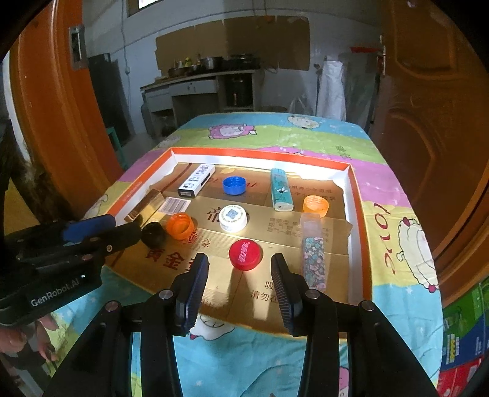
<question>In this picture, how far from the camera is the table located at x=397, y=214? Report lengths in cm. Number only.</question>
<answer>20.4</answer>
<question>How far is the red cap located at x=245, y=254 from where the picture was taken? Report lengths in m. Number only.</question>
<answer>0.169</answer>
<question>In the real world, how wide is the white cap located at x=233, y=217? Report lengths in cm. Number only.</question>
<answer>3.0</answer>
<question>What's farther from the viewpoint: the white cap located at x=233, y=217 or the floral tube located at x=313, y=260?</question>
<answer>white cap</answer>
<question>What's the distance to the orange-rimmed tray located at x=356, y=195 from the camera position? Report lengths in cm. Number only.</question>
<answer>19.6</answer>
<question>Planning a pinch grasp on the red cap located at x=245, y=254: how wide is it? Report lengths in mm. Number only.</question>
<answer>32</answer>
